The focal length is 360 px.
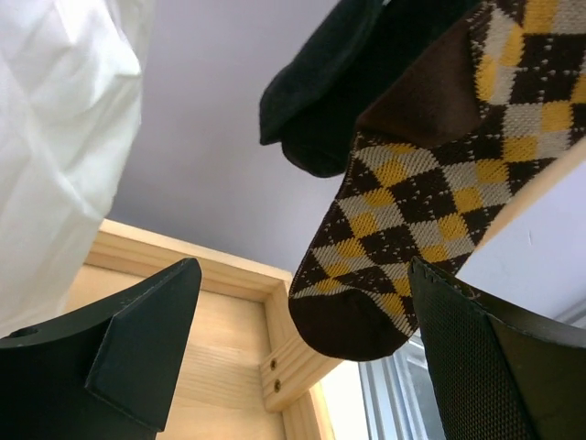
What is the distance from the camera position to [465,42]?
11.1 cm

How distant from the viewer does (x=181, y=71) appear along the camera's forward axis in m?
0.336

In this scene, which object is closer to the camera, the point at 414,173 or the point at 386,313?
the point at 414,173

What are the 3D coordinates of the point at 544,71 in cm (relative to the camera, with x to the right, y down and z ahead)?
(8.7, -5.3, 12.4)

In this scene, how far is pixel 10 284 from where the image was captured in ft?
0.506

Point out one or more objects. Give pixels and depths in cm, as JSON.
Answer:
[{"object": "plain dark sock", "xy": [339, 83], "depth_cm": 17.7}]

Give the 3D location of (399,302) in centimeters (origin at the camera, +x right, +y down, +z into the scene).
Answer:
(5.3, 4.2, 18.5)

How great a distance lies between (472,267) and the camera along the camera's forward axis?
0.491 m

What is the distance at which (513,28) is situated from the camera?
0.374 feet

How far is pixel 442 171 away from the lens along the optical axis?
149mm

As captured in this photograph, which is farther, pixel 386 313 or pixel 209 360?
pixel 209 360

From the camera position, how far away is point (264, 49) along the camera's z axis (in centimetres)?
32.7

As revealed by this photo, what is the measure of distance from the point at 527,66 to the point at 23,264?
21.1cm

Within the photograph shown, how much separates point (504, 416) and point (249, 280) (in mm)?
326

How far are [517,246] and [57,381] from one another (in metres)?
0.530

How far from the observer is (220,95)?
34.7cm

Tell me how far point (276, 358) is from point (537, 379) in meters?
0.291

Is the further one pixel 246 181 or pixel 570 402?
pixel 246 181
